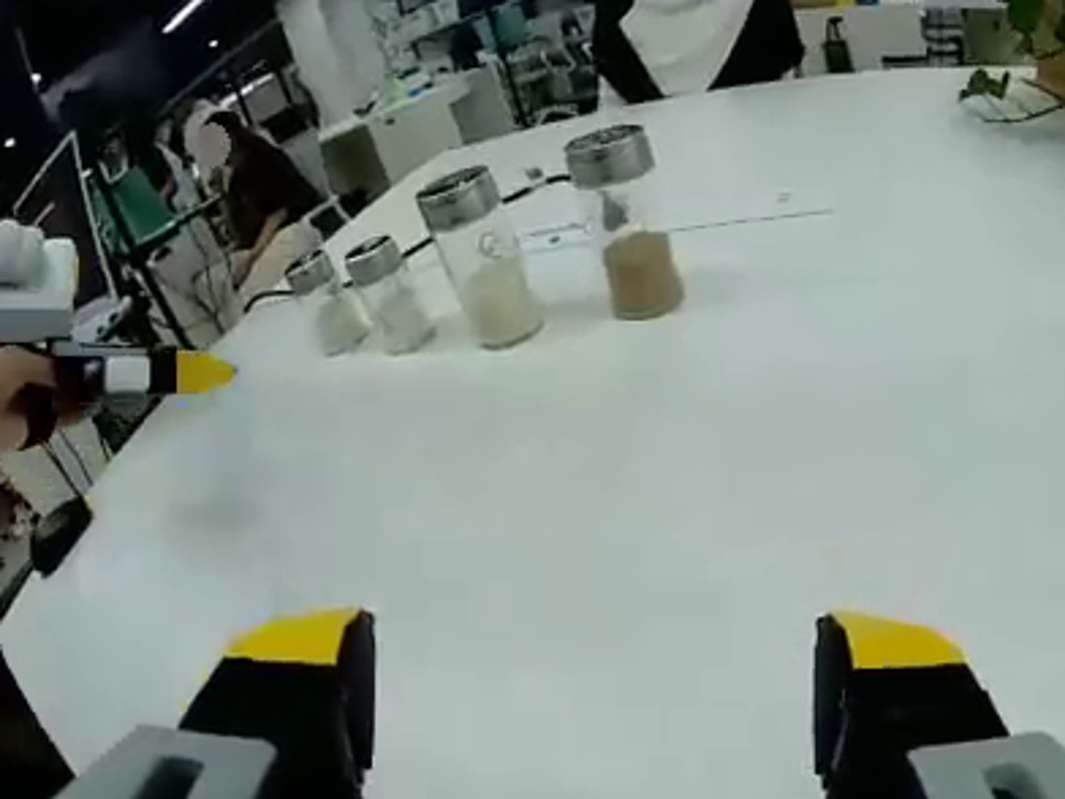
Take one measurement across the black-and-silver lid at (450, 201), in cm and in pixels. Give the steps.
True size: about 5.2 cm
Opposite edges: (421, 213), (494, 184)
Size in pixels = sqrt((494 - 421)^2 + (213 - 184)^2) = 79 px
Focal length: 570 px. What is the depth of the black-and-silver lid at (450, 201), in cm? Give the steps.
Depth = focal length * true size / size in pixels = 570 * 5.2 / 79 = 37.5 cm
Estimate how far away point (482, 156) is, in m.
0.999
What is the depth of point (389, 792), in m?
0.167
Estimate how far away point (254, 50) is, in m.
4.518
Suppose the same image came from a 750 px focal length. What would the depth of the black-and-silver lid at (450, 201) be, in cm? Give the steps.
Depth = focal length * true size / size in pixels = 750 * 5.2 / 79 = 49.4 cm
